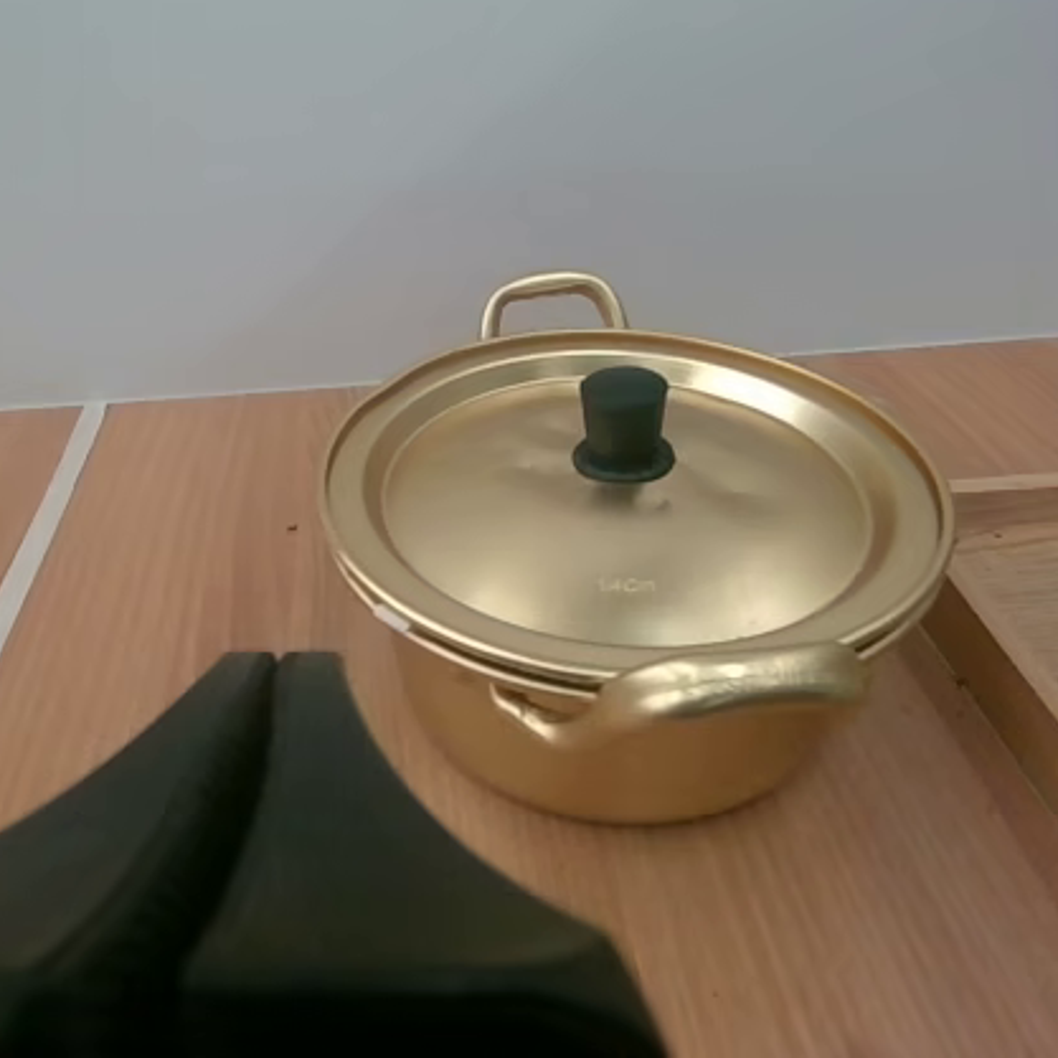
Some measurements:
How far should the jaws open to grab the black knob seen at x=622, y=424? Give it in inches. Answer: The black knob seen at x=622, y=424 has a width of 0.8 in.
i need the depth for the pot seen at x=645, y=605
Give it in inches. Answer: The distance from the camera to the pot seen at x=645, y=605 is 9.2 in.
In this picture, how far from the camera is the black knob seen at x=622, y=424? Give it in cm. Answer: The black knob seen at x=622, y=424 sits 26.1 cm from the camera.
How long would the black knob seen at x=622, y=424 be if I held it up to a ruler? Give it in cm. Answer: In real life, the black knob seen at x=622, y=424 is about 3.2 cm long.
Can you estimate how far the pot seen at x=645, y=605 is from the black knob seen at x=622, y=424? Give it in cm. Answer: Straight-line distance, the black knob seen at x=622, y=424 to the pot seen at x=645, y=605: 5.2 cm.
